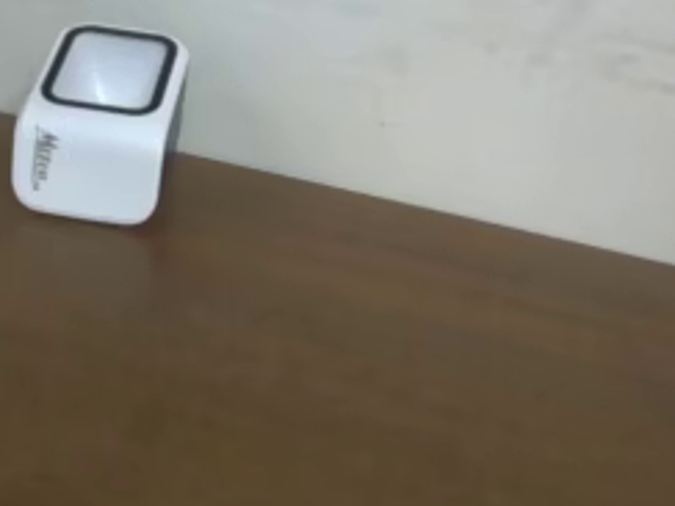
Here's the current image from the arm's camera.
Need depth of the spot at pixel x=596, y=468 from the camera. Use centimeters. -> Around 41.6cm
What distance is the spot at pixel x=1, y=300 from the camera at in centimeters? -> Around 44.7cm
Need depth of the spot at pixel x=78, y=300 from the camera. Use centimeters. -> Around 46.1cm
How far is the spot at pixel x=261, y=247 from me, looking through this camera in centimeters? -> Around 54.8cm
